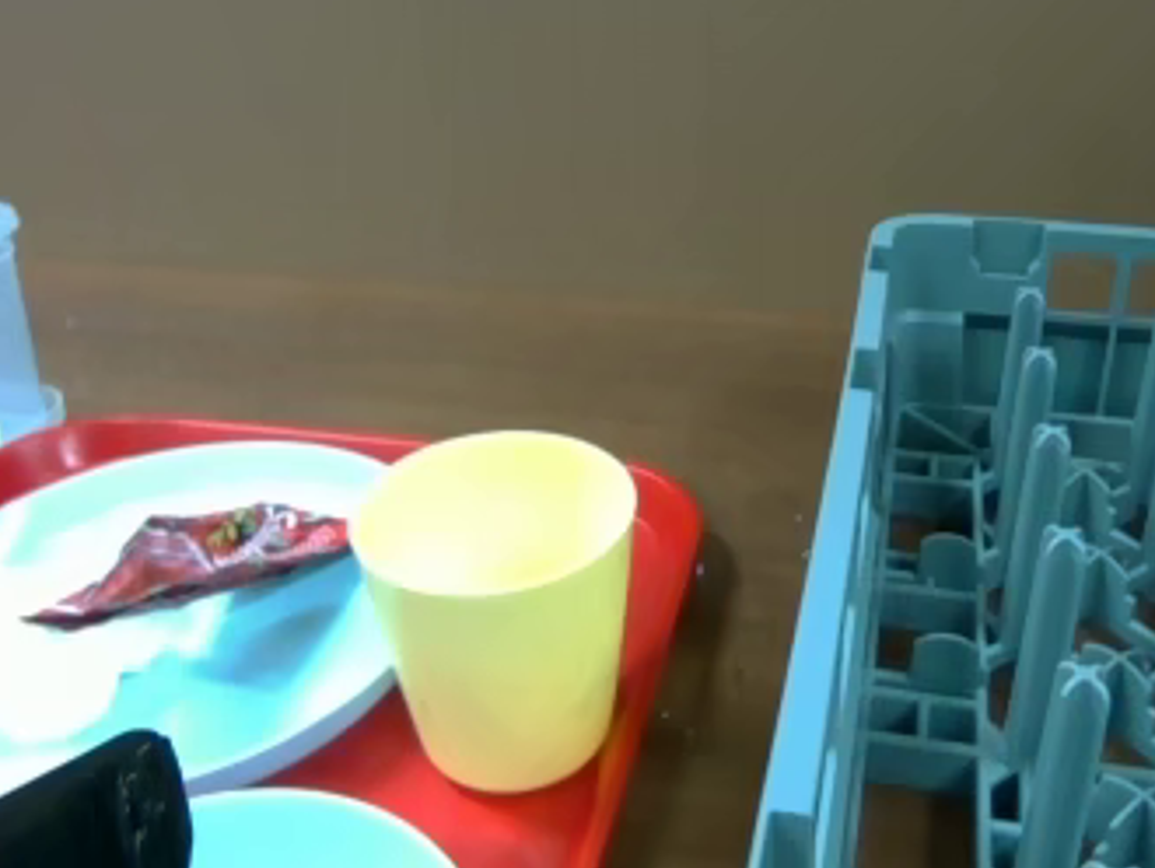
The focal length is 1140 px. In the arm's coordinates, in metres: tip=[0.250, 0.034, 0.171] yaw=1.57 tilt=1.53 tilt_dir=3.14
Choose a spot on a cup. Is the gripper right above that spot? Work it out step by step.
Cup: pixel (502, 600)
Going straight down, the gripper lands: below the image
Offset right in the image: about -0.056 m
Offset up in the image: about 0.155 m
Image right, in the arm's axes = (cos(yaw), sin(yaw)) = (cos(1.57), sin(1.57)) = (0.001, 1.000)
Image up, in the arm's axes = (-sin(yaw), cos(yaw)) = (-1.000, 0.001)
Move = offset right * image right + offset up * image up = -0.056 * (0.001, 1.000) + 0.155 * (-1.000, 0.001) = (-0.155, -0.056) m
New position = tip + move = (0.250, 0.034) + (-0.155, -0.056) = (0.095, -0.022) m
Distance to move = sqrt((-0.155)^2 + (-0.056)^2) = 0.165 m
Lined up (within 0.02 m)? 0.165 >= 0.02, so no
